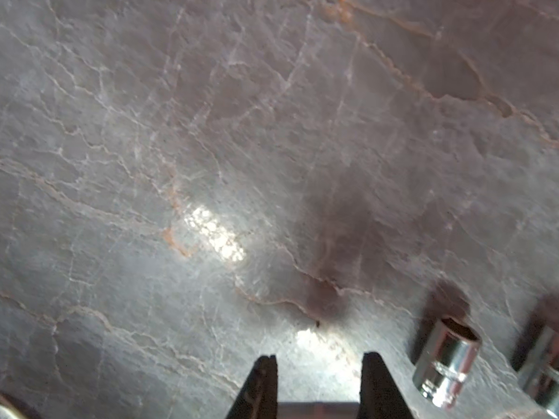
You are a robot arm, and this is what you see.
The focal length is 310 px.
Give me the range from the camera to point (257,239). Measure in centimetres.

12.4 cm

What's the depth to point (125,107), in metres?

0.122 m

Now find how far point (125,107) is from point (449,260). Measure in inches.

5.2 in

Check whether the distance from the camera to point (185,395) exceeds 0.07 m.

yes

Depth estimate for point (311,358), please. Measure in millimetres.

130 mm

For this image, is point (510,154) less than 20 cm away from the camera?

yes

